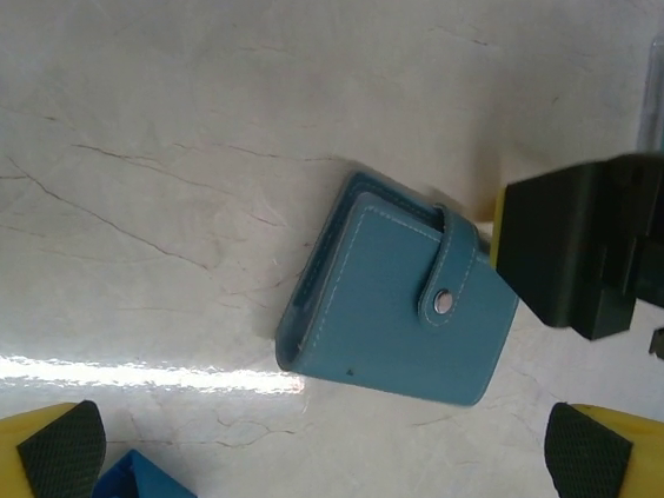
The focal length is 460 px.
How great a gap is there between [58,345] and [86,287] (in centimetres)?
2.0

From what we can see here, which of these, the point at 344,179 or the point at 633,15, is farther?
the point at 633,15

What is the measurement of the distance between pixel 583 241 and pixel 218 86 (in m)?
0.129

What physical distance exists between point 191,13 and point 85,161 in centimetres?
5.4

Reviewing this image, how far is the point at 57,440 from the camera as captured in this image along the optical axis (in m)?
0.076

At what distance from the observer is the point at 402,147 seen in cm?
18.6

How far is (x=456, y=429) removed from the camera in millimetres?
248

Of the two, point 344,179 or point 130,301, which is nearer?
point 130,301

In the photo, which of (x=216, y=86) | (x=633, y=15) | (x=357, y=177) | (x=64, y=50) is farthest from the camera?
(x=633, y=15)

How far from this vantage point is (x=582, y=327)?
16.0cm

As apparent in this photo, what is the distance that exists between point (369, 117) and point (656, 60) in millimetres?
185

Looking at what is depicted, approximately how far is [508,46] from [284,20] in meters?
0.105

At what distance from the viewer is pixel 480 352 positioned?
21.0cm

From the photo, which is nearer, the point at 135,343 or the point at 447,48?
the point at 135,343

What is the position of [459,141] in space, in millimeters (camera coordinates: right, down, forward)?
(55, -46, 200)

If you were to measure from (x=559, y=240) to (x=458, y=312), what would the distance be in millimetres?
52

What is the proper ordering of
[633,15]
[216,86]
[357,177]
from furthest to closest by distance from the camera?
[633,15] > [357,177] > [216,86]

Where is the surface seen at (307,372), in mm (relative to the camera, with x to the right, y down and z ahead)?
(-9, 44, 166)

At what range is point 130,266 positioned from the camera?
14.5 cm

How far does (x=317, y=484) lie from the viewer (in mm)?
208

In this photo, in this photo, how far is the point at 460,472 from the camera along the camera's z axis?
0.855ft

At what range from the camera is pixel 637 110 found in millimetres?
257

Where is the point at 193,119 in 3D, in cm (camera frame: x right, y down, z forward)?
(-4.4, -4.1, 14.4)
